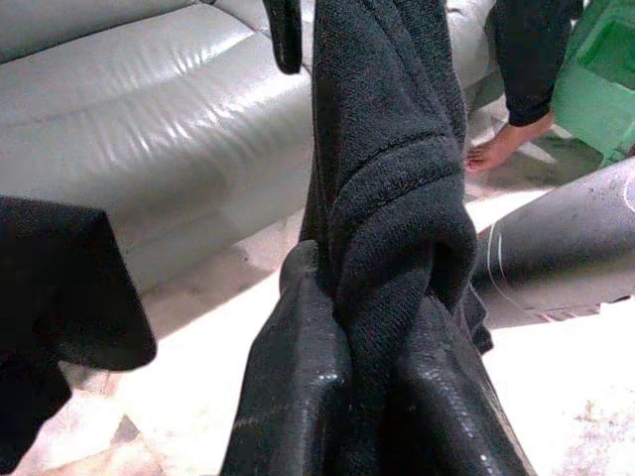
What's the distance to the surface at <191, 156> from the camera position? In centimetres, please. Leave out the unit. 65.0
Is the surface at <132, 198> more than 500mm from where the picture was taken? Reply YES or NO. YES
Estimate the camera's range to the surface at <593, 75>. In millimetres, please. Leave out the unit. 962
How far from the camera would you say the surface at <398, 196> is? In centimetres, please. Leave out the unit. 6.2
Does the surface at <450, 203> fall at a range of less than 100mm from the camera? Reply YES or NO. YES
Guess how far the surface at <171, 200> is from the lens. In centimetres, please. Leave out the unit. 66.5
